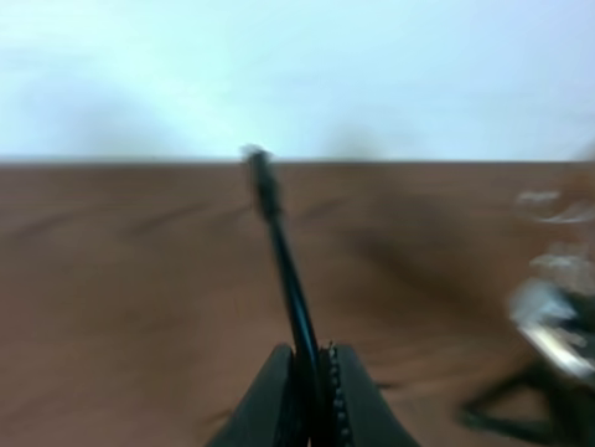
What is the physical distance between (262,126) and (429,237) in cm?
30.5

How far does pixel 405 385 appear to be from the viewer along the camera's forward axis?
1.564 feet

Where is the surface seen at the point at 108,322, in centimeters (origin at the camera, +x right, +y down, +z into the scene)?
(-19.2, 10.0, 41.4)

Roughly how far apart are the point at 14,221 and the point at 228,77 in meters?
0.276

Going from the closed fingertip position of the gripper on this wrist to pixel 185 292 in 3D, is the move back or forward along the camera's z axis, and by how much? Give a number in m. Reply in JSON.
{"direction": "forward", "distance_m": 0.360}

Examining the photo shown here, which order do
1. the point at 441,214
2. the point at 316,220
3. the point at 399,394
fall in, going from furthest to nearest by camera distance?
the point at 441,214 → the point at 316,220 → the point at 399,394

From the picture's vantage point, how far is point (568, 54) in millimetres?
559

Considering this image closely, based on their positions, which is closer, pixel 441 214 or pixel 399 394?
pixel 399 394

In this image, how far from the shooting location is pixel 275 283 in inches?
19.47

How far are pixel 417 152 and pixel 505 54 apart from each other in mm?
197

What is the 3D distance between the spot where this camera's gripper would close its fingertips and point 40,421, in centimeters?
37.2

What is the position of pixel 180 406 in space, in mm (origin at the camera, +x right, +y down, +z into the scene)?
(-114, 178, 394)

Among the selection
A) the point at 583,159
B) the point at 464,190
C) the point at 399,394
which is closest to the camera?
the point at 399,394

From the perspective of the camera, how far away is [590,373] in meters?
0.221

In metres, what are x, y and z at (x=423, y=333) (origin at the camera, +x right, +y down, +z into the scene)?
(0.166, 0.144, 0.522)

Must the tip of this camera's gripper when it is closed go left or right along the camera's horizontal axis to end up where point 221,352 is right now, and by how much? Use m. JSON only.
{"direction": "left", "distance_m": 0.084}

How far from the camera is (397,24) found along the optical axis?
44.2 centimetres

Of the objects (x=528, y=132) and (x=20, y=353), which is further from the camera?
(x=528, y=132)

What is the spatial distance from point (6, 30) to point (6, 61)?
0.032 metres

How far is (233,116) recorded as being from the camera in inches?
19.50

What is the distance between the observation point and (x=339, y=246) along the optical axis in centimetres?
55.4

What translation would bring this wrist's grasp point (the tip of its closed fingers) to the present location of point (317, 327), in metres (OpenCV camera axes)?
(0.022, 0.090, 0.386)

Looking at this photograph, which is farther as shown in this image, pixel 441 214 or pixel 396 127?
pixel 441 214

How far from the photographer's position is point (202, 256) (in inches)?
19.05

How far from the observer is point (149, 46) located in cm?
38.9

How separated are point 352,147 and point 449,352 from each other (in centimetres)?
32.2

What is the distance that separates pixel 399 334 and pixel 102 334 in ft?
1.126
